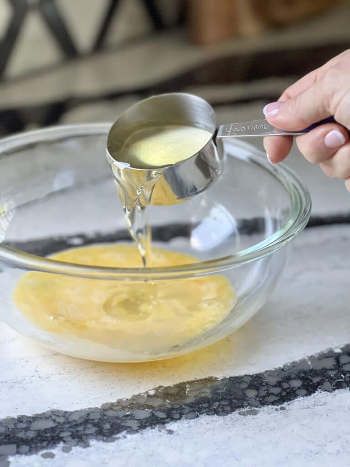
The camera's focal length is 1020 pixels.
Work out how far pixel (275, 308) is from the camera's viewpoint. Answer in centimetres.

69.9 cm

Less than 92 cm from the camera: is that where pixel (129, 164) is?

yes

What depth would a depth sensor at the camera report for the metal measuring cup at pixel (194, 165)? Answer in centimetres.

64.6 cm

